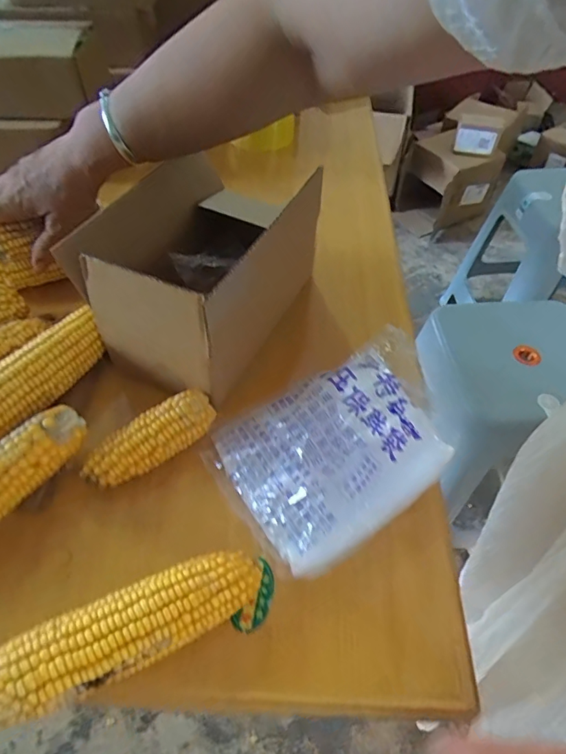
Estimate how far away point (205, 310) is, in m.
0.379
